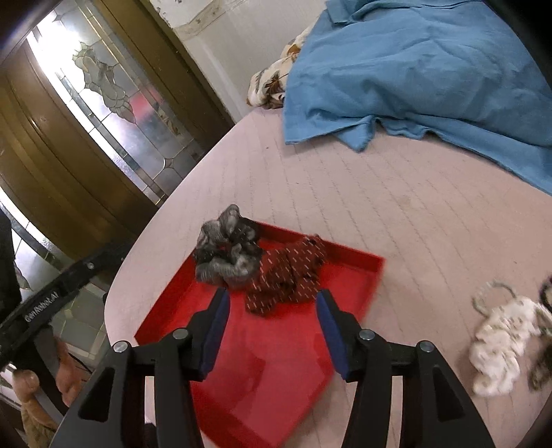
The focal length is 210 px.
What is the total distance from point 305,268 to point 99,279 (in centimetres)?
94.2

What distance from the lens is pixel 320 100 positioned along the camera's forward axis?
1.221 ft

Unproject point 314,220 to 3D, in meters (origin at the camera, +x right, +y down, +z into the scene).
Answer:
(0.056, -0.024, 0.280)

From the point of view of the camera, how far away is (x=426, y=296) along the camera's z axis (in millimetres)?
165

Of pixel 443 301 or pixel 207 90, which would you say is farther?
pixel 207 90

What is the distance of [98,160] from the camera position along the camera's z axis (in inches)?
22.72

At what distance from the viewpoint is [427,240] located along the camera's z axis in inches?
7.70

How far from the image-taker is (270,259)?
18.1 cm

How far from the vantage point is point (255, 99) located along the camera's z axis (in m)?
0.584

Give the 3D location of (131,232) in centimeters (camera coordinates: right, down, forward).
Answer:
(-60.7, -2.6, 77.0)

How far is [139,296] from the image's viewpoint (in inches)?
13.63

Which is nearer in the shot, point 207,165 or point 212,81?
point 207,165

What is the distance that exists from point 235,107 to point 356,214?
0.997 meters

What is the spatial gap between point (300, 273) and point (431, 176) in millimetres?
246

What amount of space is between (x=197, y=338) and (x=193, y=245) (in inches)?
11.97

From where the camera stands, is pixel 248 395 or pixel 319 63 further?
pixel 319 63

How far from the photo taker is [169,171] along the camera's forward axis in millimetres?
843

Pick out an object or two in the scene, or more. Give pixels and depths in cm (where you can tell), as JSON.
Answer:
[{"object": "grey fuzzy scrunchie", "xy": [221, 252], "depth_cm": 24.6}, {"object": "red tray", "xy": [262, 365], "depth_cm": 18.8}, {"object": "crumpled blue cloth", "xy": [414, 69]}, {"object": "white printed scrunchie", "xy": [500, 345]}, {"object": "dark red patterned scrunchie", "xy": [286, 279], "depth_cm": 19.3}]
